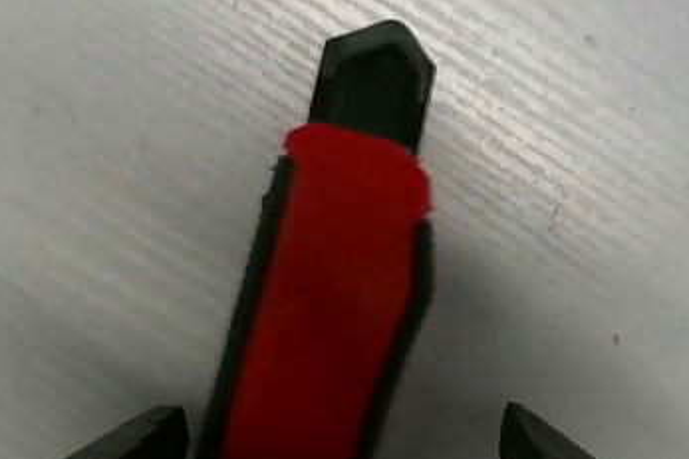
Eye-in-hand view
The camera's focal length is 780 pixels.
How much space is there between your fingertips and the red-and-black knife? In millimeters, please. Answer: 34
